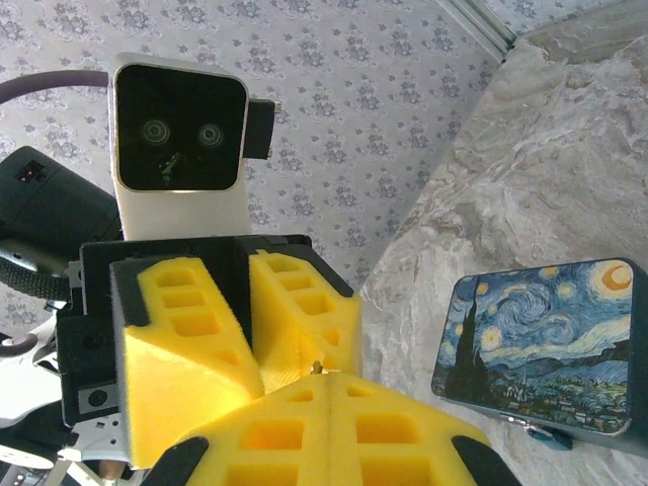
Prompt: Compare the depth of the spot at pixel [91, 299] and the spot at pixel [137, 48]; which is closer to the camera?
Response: spot at pixel [91, 299]

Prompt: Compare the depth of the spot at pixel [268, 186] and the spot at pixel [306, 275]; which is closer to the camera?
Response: spot at pixel [306, 275]

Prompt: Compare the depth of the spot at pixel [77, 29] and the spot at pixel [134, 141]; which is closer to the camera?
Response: spot at pixel [134, 141]

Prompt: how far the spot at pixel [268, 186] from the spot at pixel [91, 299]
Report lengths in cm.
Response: 60.6

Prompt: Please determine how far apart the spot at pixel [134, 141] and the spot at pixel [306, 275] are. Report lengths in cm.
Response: 7.4

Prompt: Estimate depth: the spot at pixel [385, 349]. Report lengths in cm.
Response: 59.8

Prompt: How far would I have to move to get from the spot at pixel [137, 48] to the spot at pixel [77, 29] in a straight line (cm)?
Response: 8.3

